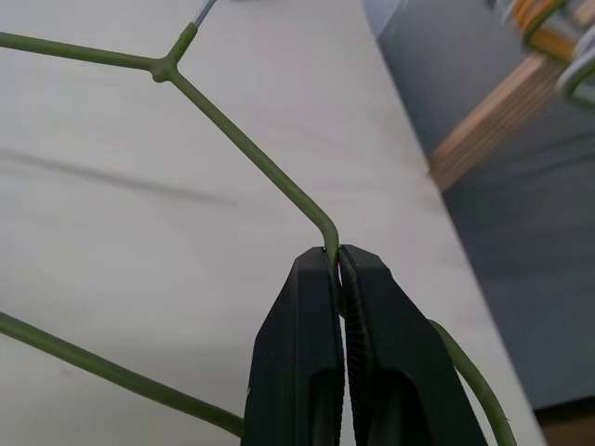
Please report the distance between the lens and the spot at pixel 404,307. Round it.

roughly 7 cm

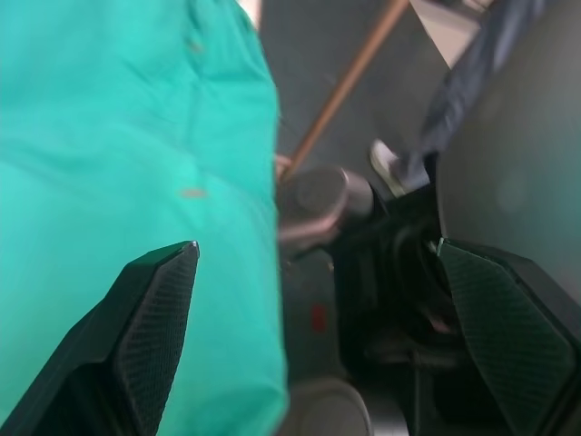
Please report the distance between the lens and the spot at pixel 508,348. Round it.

roughly 7 cm

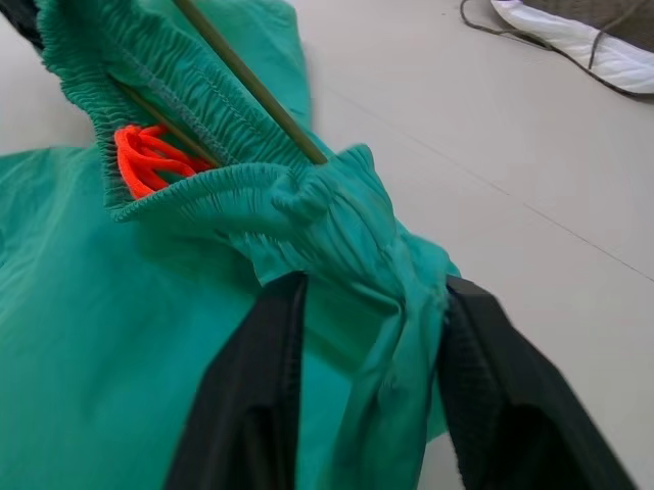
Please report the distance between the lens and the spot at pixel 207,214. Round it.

roughly 13 cm

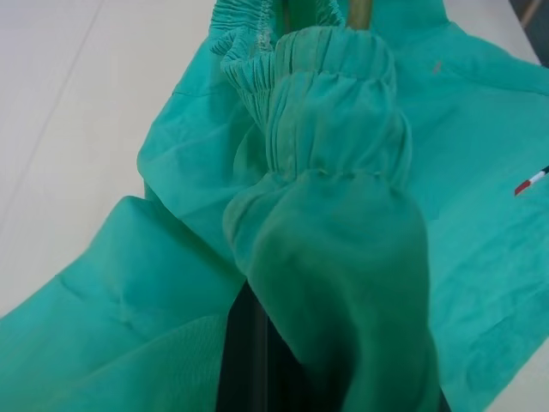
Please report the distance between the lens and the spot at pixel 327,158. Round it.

roughly 7 cm

